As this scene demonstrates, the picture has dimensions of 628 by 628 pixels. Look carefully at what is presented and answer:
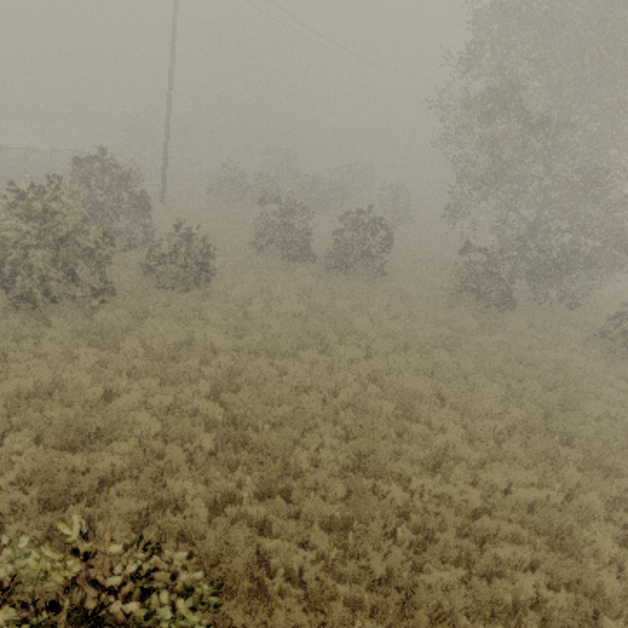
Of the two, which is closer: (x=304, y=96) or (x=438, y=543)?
(x=438, y=543)

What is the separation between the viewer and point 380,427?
38.1ft

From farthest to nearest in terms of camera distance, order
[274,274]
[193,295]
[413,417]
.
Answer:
[274,274], [193,295], [413,417]

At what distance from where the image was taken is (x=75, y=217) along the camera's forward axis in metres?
14.6

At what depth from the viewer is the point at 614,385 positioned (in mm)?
16882

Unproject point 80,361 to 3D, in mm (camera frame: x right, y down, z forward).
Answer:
(-5151, 1123, 12348)

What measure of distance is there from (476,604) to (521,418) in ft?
21.8

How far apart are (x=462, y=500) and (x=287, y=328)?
26.8 feet

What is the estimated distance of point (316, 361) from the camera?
1475cm

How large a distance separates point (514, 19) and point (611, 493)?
749 inches

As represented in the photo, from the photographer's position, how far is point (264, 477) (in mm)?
9353

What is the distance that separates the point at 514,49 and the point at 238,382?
64.1ft

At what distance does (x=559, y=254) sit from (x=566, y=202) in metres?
2.10

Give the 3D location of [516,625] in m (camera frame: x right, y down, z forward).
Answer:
(2.93, 4.51, 7.37)

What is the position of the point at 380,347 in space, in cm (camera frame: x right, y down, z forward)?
(191, 105, 1588)

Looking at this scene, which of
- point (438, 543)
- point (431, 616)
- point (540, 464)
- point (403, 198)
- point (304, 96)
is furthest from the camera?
point (304, 96)

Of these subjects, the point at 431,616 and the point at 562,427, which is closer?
the point at 431,616

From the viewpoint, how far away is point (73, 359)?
12.8 meters

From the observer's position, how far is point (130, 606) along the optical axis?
3.68m

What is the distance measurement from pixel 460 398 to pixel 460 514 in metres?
5.20
